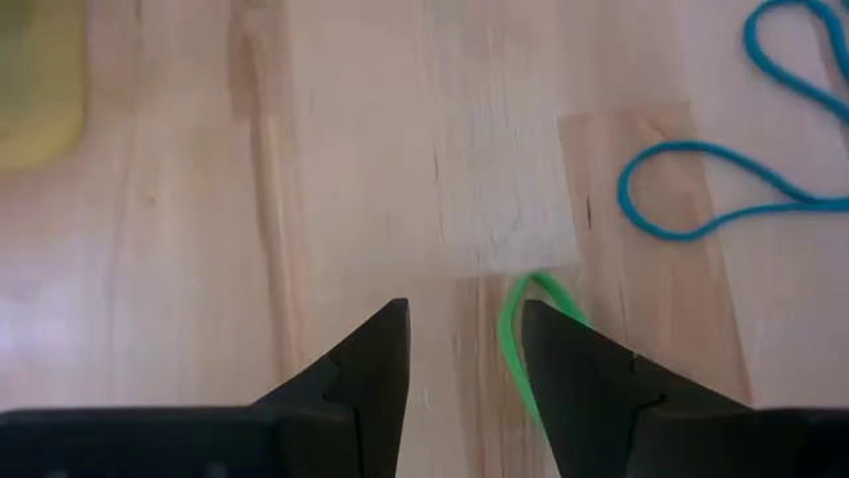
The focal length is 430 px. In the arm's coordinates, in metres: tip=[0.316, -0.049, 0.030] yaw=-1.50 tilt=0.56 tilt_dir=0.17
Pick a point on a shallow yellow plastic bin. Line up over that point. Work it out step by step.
Shallow yellow plastic bin: pixel (43, 24)
Spot straight below the gripper: (465, 321)
Gap right in the image ~ -0.150 m
Gap up in the image ~ 0.104 m
Image right, in the arm's axes = (cos(yaw), sin(yaw)) = (cos(-1.50), sin(-1.50)) = (0.071, -0.997)
Image up, in the arm's axes = (-sin(yaw), cos(yaw)) = (0.997, 0.071)
Move = gap right * image right + gap up * image up = -0.150 * (0.071, -0.997) + 0.104 * (0.997, 0.071) = (0.093, 0.157) m
New position = tip + move = (0.316, -0.049) + (0.093, 0.157) = (0.409, 0.108) m
Length of the move = sqrt(0.093**2 + 0.157**2) = 0.182 m
Lined up to begin with (within 0.02 m)? 0.182 >= 0.02, so no
